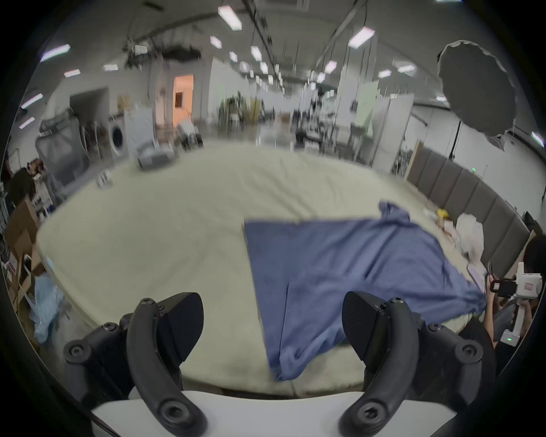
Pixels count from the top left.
Q: How far back from the lens is the spot at pixel (168, 185)?
A: roughly 0.450 m
Q: the depth at the spot at pixel (331, 352)?
A: roughly 0.164 m
Q: Which one is more in the foreground, the spot at pixel (400, 243) or the spot at pixel (388, 198)?
A: the spot at pixel (400, 243)
Q: From where this photo was taken, how far away is the spot at pixel (178, 175)?
A: roughly 0.515 m
Q: Can you measure the spot at pixel (287, 237) to the spot at pixel (246, 173)?
A: roughly 0.349 m
